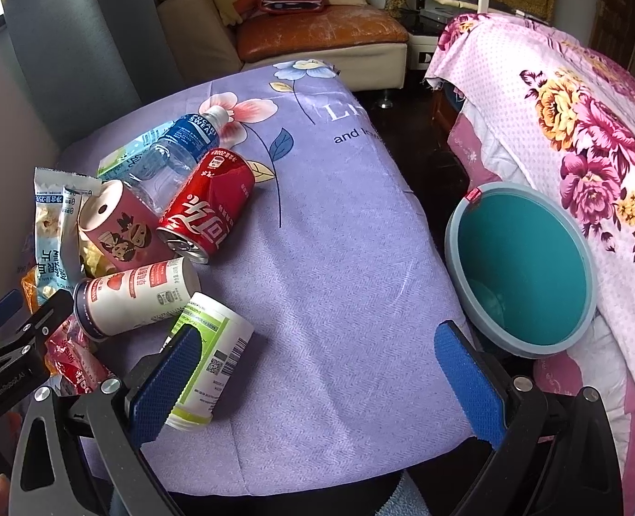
Q: What depth does the camera see the white-green bottle at (216, 355) at in cm? No need to be exact. Answer in JSON.
A: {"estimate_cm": 16}
Q: Depth estimate for the sofa at (313, 37), please. In cm, please. No need to be exact. Answer in JSON.
A: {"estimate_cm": 76}
Q: Which sits in front relative to the camera, the spot at pixel (311, 355) or the teal bin at (521, 267)? Answer in JSON.
A: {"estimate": "spot at pixel (311, 355)"}
Q: I want to know how far the spot at pixel (195, 75) is from the camera. In cm, please. No need to be exact. Answer in JSON.
A: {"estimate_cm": 78}
